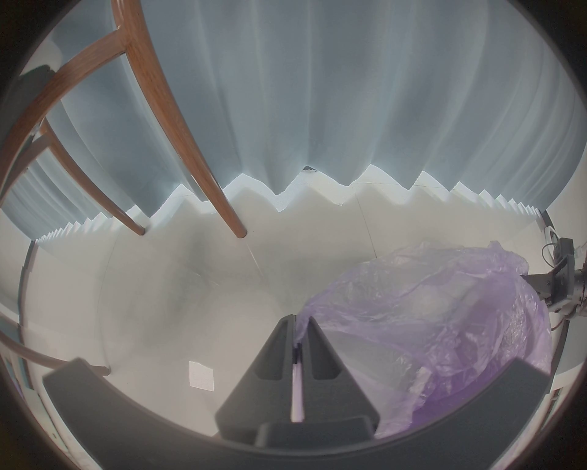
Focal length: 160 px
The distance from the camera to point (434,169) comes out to 403 mm.
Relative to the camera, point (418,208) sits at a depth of 410 mm.
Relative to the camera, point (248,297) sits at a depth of 297 mm.
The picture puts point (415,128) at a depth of 275 mm.
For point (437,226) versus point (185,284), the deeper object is point (437,226).
